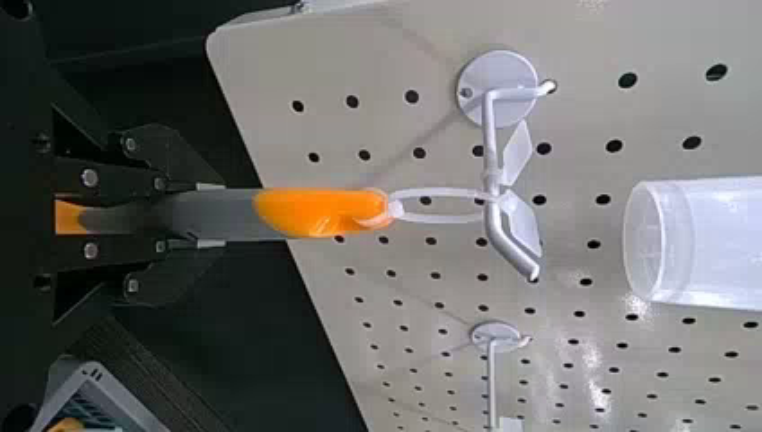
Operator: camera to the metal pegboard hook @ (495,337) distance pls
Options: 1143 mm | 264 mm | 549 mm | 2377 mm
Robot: 264 mm
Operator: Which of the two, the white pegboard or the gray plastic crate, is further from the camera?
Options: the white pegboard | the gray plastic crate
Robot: the gray plastic crate
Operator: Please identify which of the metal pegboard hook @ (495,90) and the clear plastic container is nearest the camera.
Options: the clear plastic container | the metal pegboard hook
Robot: the clear plastic container
